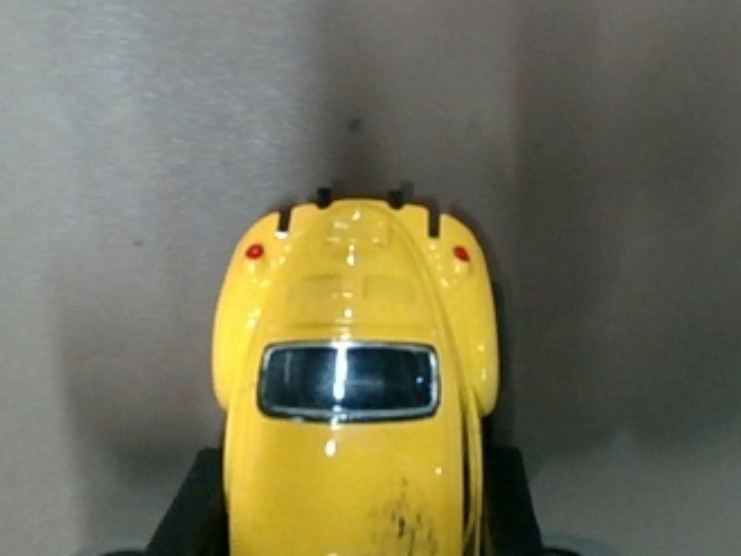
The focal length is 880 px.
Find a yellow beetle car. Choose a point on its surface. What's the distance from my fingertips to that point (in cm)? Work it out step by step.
Where the fingertips would meet: at (357, 494), depth ≈ 16.4 cm
Yellow beetle car: at (352, 347), depth ≈ 12.6 cm
Ahead = object depth - fingertip depth = 12.6 - 16.4 = -3.8 cm
Right of the fingertips ≈ 0.2 cm
Down from the fingertips ≈ -3.6 cm
Distance = √(ahead² + right² + down²) = √((-3.8)² + 0.2² + (-3.6)²) = 5.2 cm
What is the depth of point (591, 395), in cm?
16.2
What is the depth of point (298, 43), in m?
0.146
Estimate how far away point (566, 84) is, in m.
0.150
